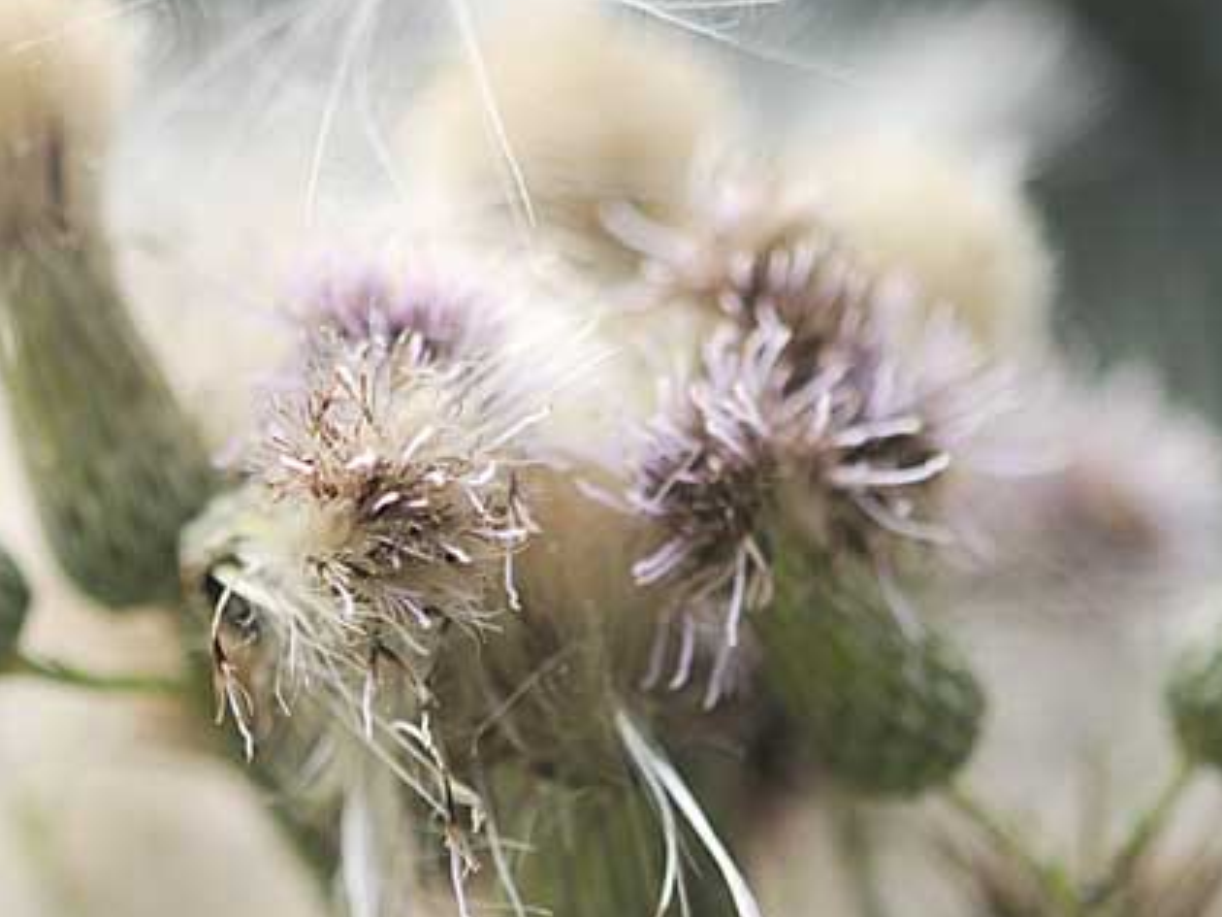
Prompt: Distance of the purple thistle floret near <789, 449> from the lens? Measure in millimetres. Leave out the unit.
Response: 144

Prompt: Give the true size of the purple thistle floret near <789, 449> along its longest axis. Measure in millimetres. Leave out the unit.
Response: 15

